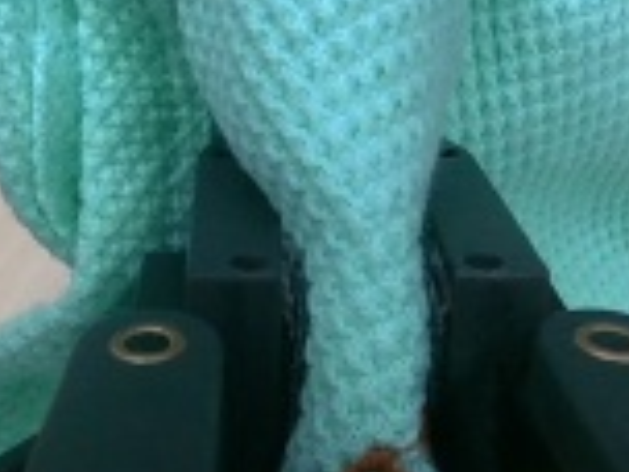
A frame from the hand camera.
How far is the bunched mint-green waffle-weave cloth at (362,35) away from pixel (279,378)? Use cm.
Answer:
3.3 cm.
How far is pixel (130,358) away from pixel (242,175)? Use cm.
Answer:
2.9 cm.
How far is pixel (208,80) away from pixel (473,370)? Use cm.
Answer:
3.8 cm.
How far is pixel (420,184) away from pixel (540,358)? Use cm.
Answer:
2.1 cm.
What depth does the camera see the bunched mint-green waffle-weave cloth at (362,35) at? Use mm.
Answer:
83 mm.
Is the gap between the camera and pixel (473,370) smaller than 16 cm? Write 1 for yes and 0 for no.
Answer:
1
